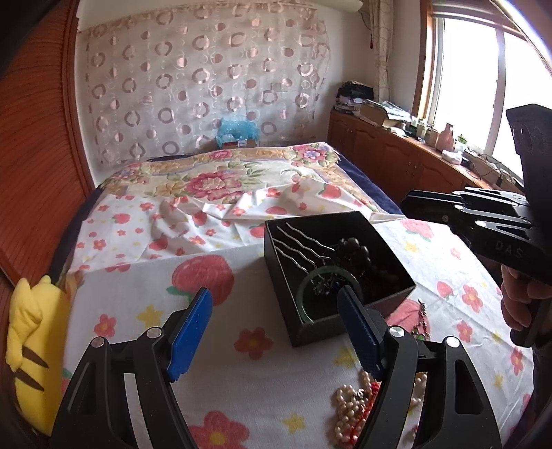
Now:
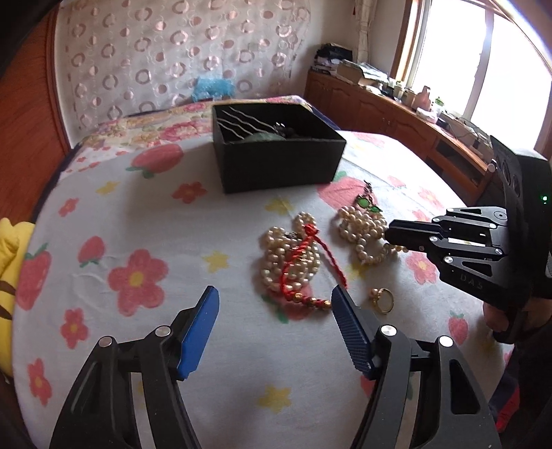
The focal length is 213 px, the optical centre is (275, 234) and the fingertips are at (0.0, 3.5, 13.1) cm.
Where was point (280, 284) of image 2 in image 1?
[349, 436]
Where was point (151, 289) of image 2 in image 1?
[237, 447]
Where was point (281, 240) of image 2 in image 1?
[352, 404]
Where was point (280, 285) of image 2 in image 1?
[349, 436]
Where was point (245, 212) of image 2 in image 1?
[315, 370]
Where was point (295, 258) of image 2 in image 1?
[362, 417]
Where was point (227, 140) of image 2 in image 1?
[290, 280]
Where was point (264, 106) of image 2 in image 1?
[325, 221]
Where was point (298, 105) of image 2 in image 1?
[357, 213]
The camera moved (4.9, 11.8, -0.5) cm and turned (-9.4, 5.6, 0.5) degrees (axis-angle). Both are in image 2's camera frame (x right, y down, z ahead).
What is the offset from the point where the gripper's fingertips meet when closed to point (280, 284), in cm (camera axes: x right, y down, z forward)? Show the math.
Match in image 1: (349, 436)
Lens distortion: too large to triangulate
Depth by eye: about 14.6 cm
Right of the camera = (x - centre x) * depth / focal length = (280 - 275) * 14.6 / 213 = 0.3 cm
Down from the camera = (y - centre y) * depth / focal length = (284 - 234) * 14.6 / 213 = 3.4 cm
From the fingertips = (right, down, depth) - fingertips = (0.3, 3.4, 14.6) - (0.0, 3.5, 13.1) = (0.3, -0.1, 1.5) cm
Would closing now pinch that exact spot? maybe
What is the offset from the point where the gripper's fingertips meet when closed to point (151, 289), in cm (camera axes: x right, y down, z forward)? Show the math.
Match in image 1: (237, 447)
Lens distortion: too large to triangulate
Depth by eye: about 13.4 cm
Right of the camera: about -9.1 cm
Down from the camera: about 4.0 cm
From the fingertips = (right, down, depth) - fingertips = (-9.1, 4.0, 13.4) - (0.0, 3.5, 13.1) = (-9.1, 0.5, 0.3) cm
Would closing now pinch that exact spot? no
